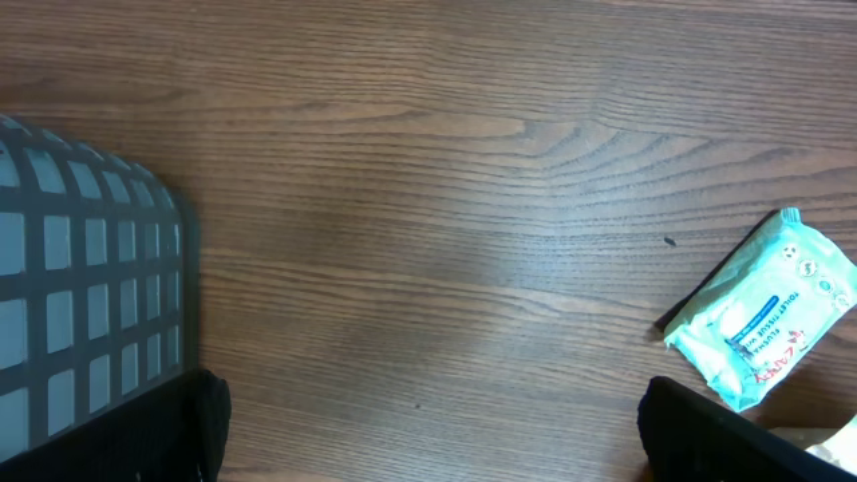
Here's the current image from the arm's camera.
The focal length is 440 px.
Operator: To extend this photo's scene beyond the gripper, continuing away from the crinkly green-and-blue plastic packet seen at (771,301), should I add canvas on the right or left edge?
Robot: left
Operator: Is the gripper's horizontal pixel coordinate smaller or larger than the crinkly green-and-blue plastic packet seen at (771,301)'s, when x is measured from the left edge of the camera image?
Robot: smaller
